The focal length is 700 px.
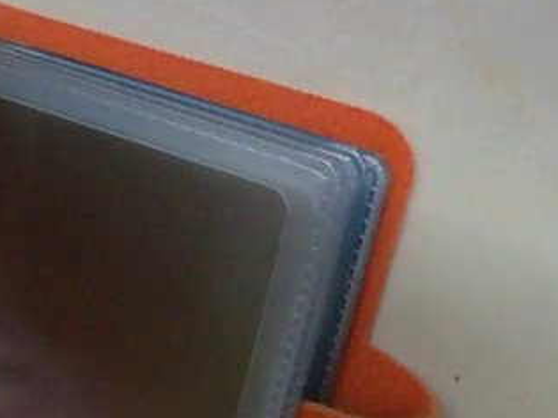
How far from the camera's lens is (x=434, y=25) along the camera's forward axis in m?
0.086

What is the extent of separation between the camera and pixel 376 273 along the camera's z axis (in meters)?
0.093

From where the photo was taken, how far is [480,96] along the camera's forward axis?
85 mm

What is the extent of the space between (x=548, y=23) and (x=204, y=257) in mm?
53

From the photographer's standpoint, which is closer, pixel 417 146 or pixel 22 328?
pixel 417 146

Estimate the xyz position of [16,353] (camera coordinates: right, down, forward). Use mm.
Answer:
(-41, 23, 111)

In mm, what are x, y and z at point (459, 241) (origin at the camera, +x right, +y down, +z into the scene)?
(23, 4, 88)

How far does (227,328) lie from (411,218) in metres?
0.029

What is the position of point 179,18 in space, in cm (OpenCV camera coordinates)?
(-1.3, -2.5, 9.7)

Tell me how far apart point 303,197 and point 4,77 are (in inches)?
1.88

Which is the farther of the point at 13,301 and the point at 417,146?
the point at 13,301

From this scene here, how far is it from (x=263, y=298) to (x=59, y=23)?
0.158ft

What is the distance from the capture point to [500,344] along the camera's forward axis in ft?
0.290

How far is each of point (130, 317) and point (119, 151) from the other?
0.078 feet

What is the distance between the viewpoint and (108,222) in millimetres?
102

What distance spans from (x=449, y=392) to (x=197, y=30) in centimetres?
5.9

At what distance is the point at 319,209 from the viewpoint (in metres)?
0.090

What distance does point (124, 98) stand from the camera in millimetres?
99

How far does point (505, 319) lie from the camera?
88 millimetres

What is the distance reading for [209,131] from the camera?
3.73 inches
